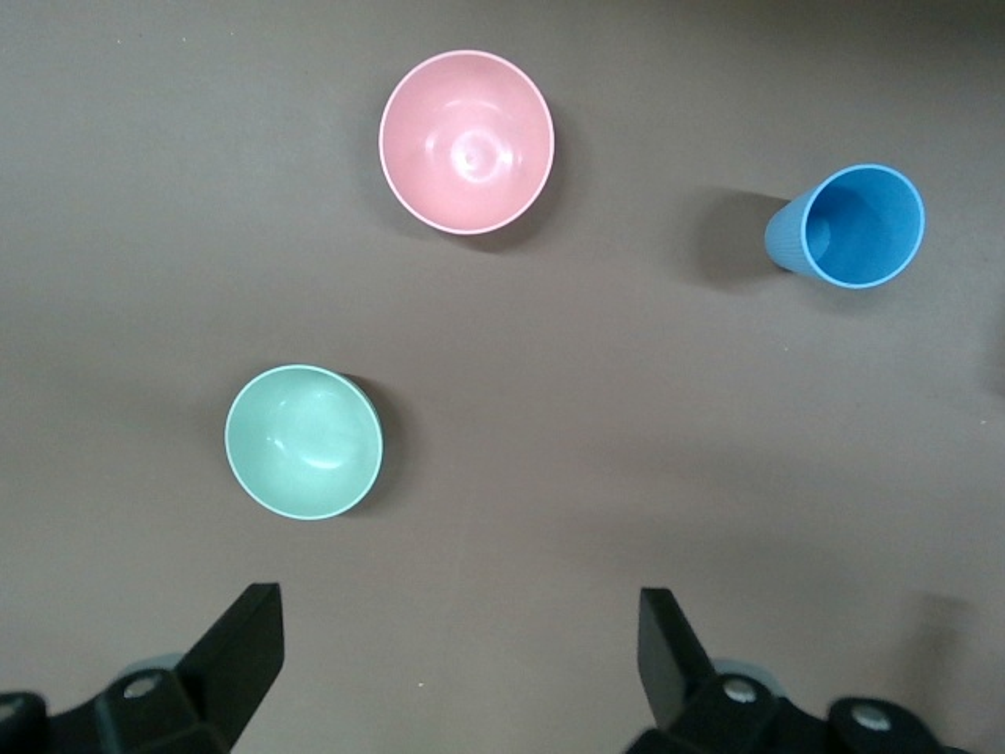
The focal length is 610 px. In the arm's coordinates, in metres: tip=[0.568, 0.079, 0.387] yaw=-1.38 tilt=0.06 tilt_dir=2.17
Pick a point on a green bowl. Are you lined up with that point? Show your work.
Green bowl: at (302, 435)
Where the gripper would land: (513, 385)
Offset right in the image: about -0.196 m
Offset up in the image: about -0.047 m
Image right, in the arm's axes = (cos(yaw), sin(yaw)) = (cos(-1.38), sin(-1.38)) = (0.190, -0.982)
Image up, in the arm's axes = (-sin(yaw), cos(yaw)) = (0.982, 0.190)
Move = offset right * image right + offset up * image up = -0.196 * (0.190, -0.982) + (-0.047) * (0.982, 0.190) = (-0.083, 0.184) m
Target = tip + move = (0.568, 0.079) + (-0.083, 0.184) = (0.485, 0.263) m
Length of the move = sqrt((-0.083)^2 + 0.184^2) = 0.202 m
Lined up (within 0.02 m)? 0.202 >= 0.02, so no
